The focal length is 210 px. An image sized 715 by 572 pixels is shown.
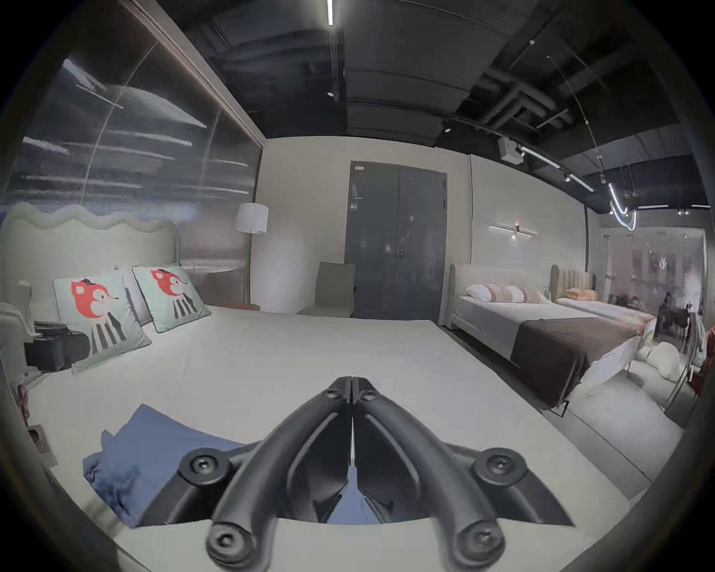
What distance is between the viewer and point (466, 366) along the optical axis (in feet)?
2.365

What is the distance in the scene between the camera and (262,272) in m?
2.771

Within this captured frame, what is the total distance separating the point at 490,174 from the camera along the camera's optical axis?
2732 millimetres

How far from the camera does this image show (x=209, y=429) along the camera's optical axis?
12.57 inches

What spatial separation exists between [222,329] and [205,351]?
11.23 inches

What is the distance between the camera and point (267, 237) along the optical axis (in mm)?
2740

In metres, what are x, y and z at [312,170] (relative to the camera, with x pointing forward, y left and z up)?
(2.686, 0.634, 1.666)

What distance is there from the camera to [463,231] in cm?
286.1

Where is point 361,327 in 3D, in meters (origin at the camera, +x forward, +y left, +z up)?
(1.184, -0.020, -0.226)

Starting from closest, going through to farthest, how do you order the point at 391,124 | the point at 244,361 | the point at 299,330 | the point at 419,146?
the point at 244,361, the point at 299,330, the point at 391,124, the point at 419,146

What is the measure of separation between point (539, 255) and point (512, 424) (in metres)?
3.980

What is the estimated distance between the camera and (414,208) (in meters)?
2.807

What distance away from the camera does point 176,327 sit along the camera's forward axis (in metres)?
0.824

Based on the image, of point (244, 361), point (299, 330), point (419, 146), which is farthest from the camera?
point (419, 146)

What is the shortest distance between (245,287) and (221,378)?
2.396m

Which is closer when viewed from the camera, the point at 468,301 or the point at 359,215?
the point at 468,301

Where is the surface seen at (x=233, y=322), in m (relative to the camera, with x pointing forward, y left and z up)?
(1.048, 0.693, -0.196)

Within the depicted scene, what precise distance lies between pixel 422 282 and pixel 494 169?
2372mm

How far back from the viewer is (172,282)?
0.907m

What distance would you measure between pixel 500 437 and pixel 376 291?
261.0 cm

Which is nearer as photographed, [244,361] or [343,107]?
[244,361]

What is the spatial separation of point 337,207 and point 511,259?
2.894m

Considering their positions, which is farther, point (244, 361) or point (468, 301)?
point (468, 301)
